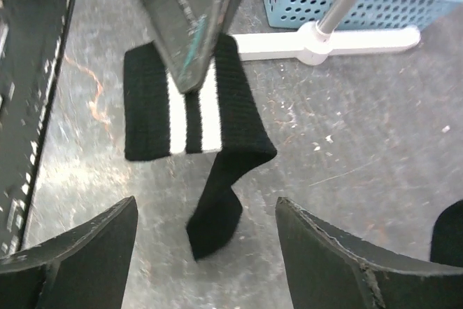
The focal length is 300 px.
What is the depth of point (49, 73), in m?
0.361
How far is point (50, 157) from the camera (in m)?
0.330
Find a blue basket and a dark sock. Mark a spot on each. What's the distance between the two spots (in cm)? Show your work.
Blue basket: at (375, 14), depth ~ 44.2 cm
Dark sock: at (205, 120), depth ~ 16.4 cm
Offset in the image plane ~ 31.8 cm
Depth offset = 44.2 - 16.4 = 27.8 cm
Distance = sqrt(offset in the image plane**2 + depth offset**2) = sqrt(31.8**2 + 27.8**2) = 42.2 cm
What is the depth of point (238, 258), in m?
0.331
